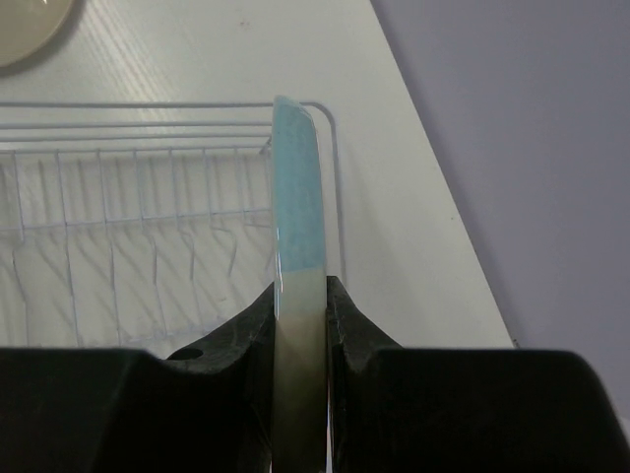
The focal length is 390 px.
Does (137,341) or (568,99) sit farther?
(137,341)

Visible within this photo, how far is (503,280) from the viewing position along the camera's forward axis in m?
0.479

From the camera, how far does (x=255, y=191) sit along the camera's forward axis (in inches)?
15.55

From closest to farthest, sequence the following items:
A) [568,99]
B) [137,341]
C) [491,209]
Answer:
1. [568,99]
2. [137,341]
3. [491,209]

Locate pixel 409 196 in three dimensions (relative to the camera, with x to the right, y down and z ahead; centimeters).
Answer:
(10.2, -4.4, 45.5)

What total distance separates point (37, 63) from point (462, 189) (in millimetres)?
441

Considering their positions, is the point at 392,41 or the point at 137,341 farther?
the point at 392,41

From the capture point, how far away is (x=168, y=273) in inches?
14.69

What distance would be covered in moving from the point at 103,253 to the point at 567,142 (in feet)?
1.357

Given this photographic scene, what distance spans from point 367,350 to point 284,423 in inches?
1.28

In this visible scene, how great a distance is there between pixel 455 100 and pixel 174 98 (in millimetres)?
279

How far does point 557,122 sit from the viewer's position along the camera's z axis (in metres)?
0.311

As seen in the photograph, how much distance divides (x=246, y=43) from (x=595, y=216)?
35.7 centimetres

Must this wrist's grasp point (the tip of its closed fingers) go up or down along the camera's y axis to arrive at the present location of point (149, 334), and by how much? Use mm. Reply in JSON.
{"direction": "down", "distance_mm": 78}

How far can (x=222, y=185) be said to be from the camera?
384 mm

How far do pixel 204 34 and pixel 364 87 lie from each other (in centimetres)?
17.3

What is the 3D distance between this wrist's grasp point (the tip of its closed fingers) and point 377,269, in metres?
0.305

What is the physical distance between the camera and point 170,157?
1.202 feet

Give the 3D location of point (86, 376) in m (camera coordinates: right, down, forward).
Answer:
(-0.020, 0.012, 0.032)

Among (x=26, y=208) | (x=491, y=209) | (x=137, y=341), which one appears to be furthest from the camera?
(x=491, y=209)

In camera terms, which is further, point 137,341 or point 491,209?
point 491,209

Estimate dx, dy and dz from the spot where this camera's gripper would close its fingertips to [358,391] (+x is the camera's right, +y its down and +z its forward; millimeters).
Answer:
(9, 0, -105)

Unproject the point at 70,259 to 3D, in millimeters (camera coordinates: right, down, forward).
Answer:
(-227, 23, 345)

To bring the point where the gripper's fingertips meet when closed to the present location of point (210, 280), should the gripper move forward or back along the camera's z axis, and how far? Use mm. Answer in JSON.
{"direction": "forward", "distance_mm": 237}

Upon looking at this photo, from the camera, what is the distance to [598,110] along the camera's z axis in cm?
27.9

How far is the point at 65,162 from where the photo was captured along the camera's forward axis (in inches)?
13.35

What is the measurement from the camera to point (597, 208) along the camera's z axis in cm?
31.9
